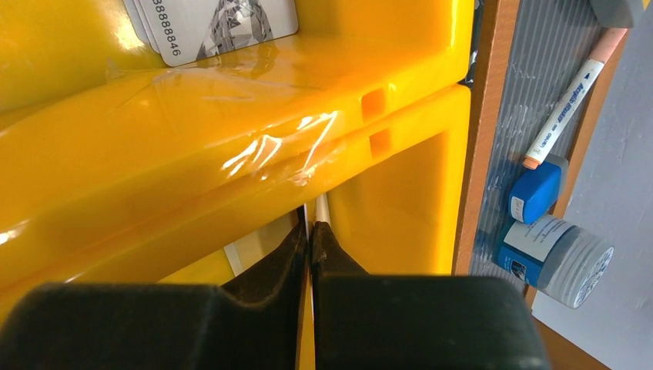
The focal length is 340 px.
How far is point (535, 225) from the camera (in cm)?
28.6
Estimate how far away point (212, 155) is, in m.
0.06
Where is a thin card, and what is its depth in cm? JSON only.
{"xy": [202, 28], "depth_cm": 11.4}
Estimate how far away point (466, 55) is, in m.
0.09
